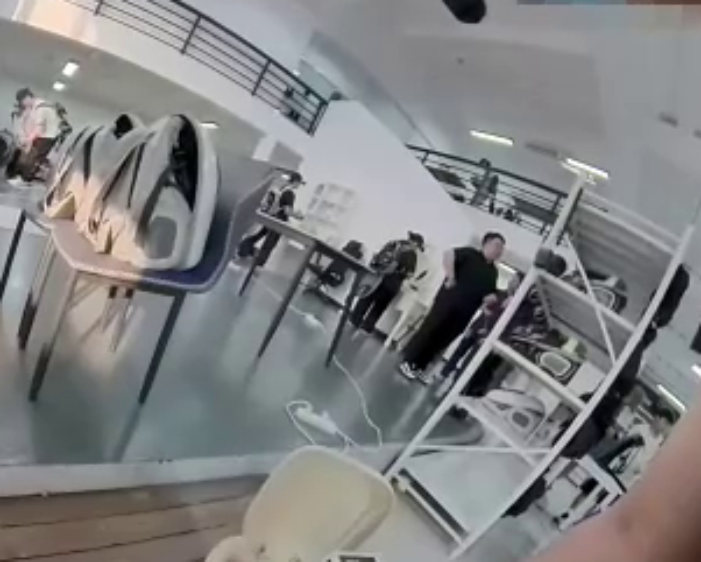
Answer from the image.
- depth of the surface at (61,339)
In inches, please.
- approximately 38.3 inches
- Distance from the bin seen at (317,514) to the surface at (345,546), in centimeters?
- approximately 8.2 centimeters
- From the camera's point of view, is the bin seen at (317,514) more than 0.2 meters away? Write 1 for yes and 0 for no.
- 1
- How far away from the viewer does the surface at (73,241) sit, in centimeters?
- approximately 74.8 centimeters
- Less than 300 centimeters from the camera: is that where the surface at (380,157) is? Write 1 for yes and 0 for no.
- 0
